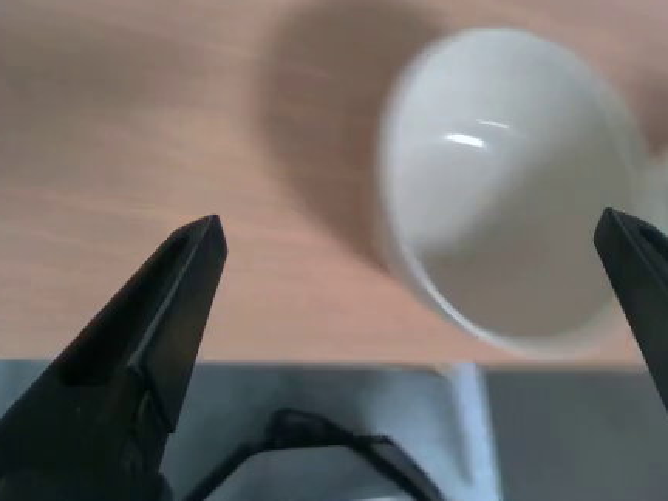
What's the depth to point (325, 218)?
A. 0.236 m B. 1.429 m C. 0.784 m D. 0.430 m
A. 0.236 m
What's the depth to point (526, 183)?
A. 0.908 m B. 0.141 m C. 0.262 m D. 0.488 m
C. 0.262 m
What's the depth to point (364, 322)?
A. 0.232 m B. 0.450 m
A. 0.232 m
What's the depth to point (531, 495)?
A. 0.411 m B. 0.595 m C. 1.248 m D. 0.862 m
D. 0.862 m
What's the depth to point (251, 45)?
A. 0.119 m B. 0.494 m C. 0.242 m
C. 0.242 m
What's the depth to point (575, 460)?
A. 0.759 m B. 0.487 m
A. 0.759 m
